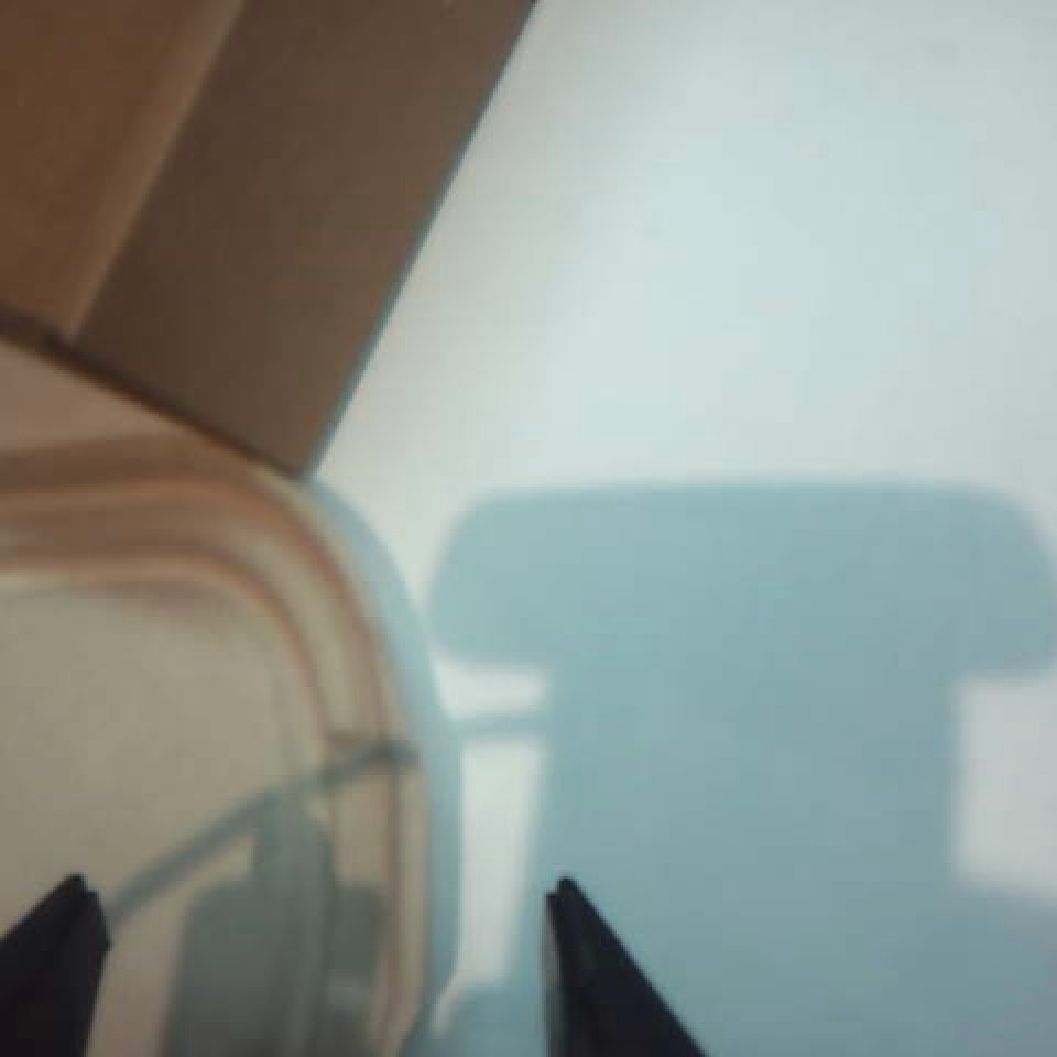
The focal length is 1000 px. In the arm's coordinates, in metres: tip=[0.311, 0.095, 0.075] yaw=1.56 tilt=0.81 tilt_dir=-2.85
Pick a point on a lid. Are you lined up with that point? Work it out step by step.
Lid: pixel (5, 677)
Where the gripper would land if it went straight down: (473, 857)
Error right in the picture ≈ -0.085 m
Error up in the picture ≈ 0.026 m
Picture right, in the arm's axes = (cos(yaw), sin(yaw)) = (cos(1.56), sin(1.56)) = (0.011, 1.000)
Picture up, in the arm's axes = (-sin(yaw), cos(yaw)) = (-1.000, 0.011)
Move = error right × picture right + error up × picture up = -0.085 × (0.011, 1.000) + 0.026 × (-1.000, 0.011) = (-0.027, -0.085) m
Goal = tip + move = (0.311, 0.095) + (-0.027, -0.085) = (0.284, 0.010) m
Length of the move = √((-0.027)² + (-0.085)²) = 0.089 m
Lined up (within 0.02 m)? 0.089 ≥ 0.02, so no
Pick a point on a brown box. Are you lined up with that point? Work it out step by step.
Brown box: pixel (177, 192)
Where the gripper would land if it went straight down: (473, 857)
Error right in the picture ≈ -0.018 m
Error up in the picture ≈ 0.075 m
Picture right, in the arm's axes = (cos(yaw), sin(yaw)) = (cos(1.56), sin(1.56)) = (0.011, 1.000)
Picture up, in the arm's axes = (-sin(yaw), cos(yaw)) = (-1.000, 0.011)
Move = error right × picture right + error up × picture up = -0.018 × (0.011, 1.000) + 0.075 × (-1.000, 0.011) = (-0.075, -0.017) m
Goal = tip + move = (0.311, 0.095) + (-0.075, -0.017) = (0.236, 0.078) m
Length of the move = √((-0.075)² + (-0.017)²) = 0.077 m
Lined up (within 0.02 m)? 0.077 ≥ 0.02, so no
